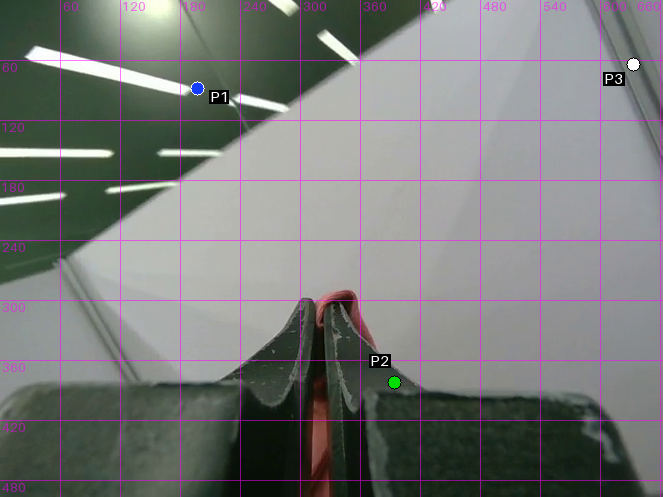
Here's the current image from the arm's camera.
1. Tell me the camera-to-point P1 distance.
2.71 m
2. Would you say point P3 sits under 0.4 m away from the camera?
no
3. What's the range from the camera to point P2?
0.08 m
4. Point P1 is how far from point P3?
2.65 m
